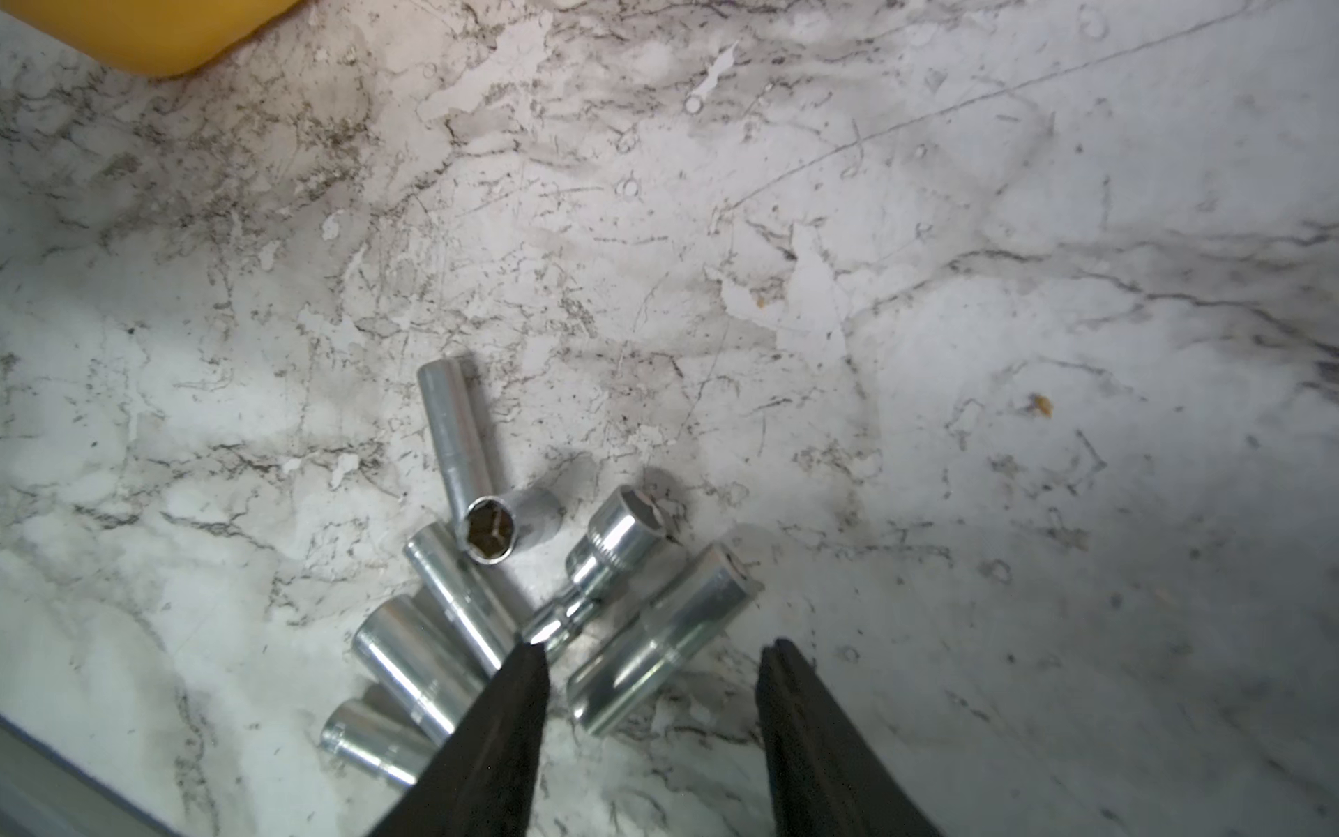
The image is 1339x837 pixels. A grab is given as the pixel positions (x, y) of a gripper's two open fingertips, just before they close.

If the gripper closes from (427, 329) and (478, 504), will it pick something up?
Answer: No

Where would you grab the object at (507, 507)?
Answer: [[511, 447], [538, 592]]

